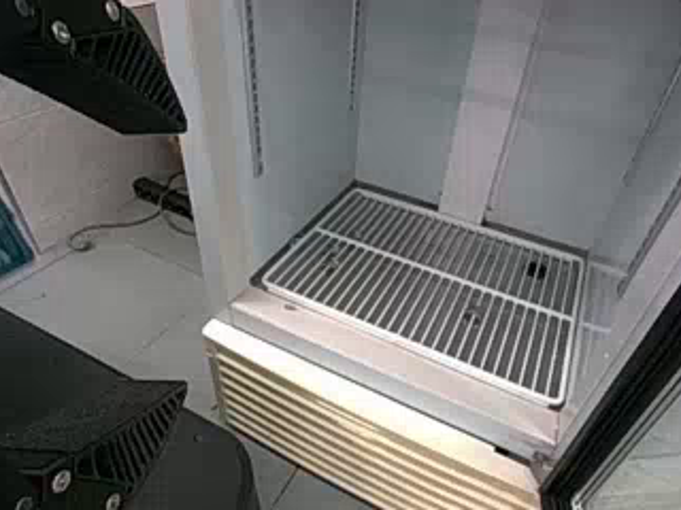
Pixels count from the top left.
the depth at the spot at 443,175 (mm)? It's about 867 mm away.
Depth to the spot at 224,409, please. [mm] Around 823 mm.
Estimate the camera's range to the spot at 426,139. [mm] Roughly 841 mm from the viewpoint.
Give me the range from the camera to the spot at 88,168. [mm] Roughly 1272 mm from the viewpoint.
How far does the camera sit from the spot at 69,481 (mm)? Roughly 117 mm.
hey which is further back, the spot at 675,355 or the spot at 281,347 The spot at 281,347 is the more distant one.
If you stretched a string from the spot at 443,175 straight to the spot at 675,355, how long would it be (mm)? Just about 584 mm.
